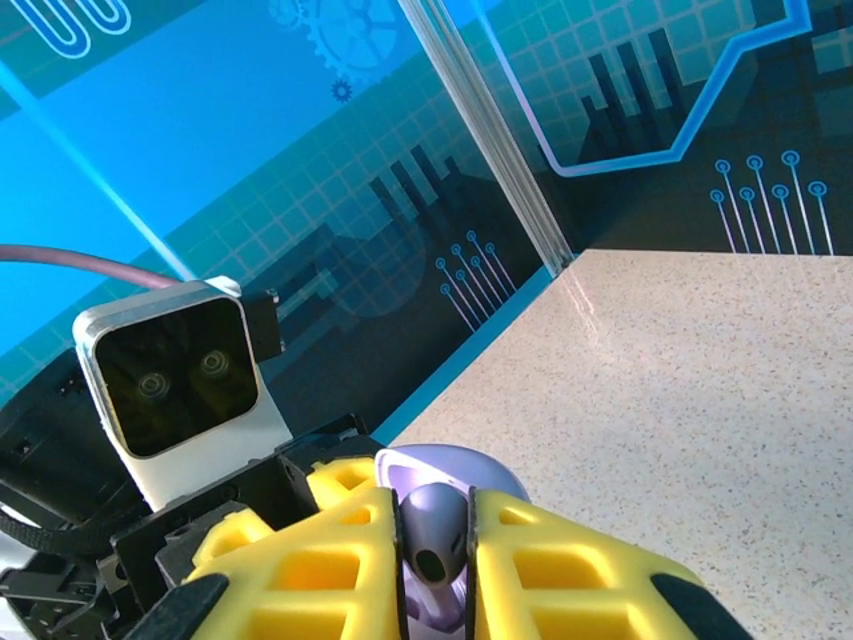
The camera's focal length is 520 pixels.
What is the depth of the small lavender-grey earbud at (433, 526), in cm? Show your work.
Real span ≈ 1.6 cm
Opposite edges: (433, 484), (433, 588)
Apparent span = 588 - 484 = 104 px
Distance from the camera = focal length * real span / apparent span = 520 * 1.6 / 104 = 8.0 cm
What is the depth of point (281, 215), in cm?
73.0
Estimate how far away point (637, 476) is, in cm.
49.5
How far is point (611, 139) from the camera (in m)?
0.709
